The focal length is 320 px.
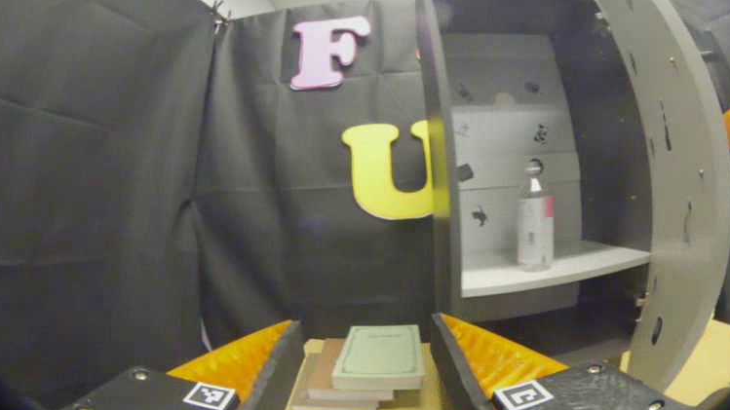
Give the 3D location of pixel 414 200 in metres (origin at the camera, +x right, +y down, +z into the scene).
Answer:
(0.151, -0.015, 0.940)

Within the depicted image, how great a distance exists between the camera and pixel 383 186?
95.3 centimetres

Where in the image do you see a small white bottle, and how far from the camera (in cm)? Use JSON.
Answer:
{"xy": [535, 221], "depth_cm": 50.1}

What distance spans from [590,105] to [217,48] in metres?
1.393

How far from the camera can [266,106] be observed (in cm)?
102.4

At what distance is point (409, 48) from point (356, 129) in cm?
43.4

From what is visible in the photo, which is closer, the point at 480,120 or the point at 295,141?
the point at 480,120

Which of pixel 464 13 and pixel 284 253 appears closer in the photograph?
pixel 464 13

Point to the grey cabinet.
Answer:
(441, 133)

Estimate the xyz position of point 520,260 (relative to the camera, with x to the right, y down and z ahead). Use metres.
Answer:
(0.290, 0.126, 0.526)

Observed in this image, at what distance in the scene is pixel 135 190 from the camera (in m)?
0.743

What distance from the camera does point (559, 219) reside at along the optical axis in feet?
2.307

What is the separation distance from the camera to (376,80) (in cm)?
101.3

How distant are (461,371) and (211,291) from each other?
42.86 inches

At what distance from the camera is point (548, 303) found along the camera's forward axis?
0.682 m

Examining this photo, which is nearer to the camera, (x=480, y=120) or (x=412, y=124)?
(x=480, y=120)

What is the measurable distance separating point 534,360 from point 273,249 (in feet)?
3.161

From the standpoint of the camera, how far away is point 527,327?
0.622 m

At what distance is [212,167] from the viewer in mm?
996
